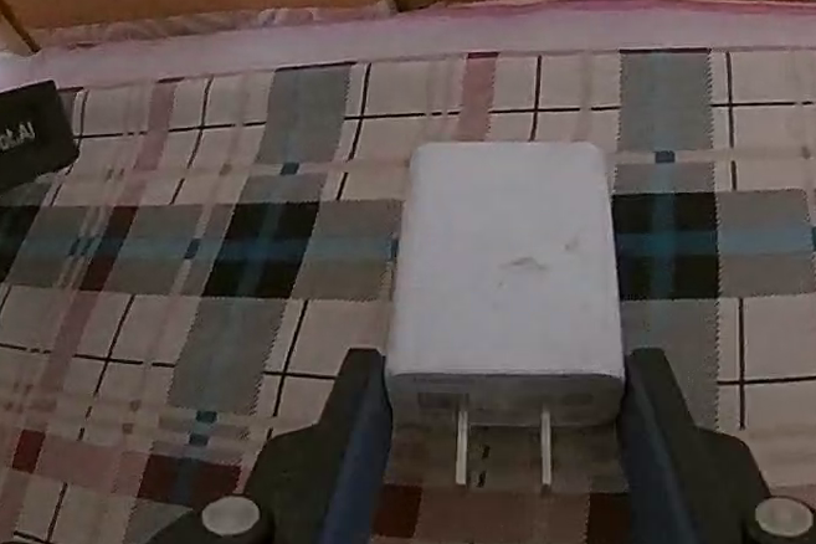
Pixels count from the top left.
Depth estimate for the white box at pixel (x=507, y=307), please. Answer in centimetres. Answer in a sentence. The distance from the camera to the white box at pixel (x=507, y=307) is 12.0 centimetres.
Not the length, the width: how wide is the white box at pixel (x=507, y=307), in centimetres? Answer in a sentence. The physical width of the white box at pixel (x=507, y=307) comes out to 3.6 centimetres.
